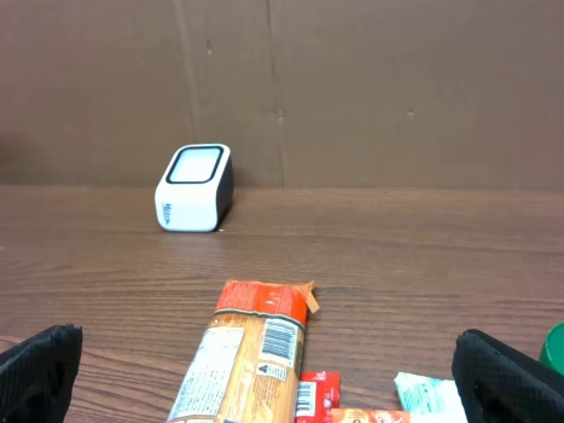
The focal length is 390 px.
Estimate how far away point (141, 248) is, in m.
0.52
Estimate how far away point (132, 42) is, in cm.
62.3
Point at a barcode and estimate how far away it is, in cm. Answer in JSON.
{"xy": [274, 339], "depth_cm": 30.9}
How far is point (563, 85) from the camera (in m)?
0.49
